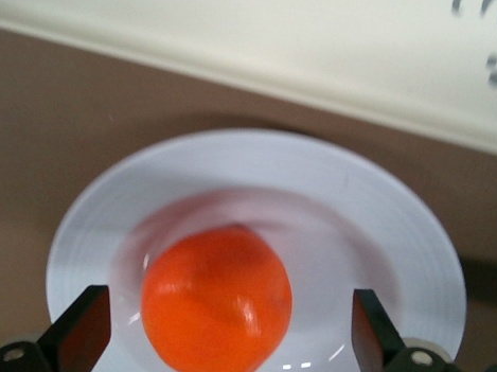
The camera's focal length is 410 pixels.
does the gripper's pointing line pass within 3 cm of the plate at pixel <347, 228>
no
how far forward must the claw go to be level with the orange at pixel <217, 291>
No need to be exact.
3 cm
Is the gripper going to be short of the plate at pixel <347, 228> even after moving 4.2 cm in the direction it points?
yes
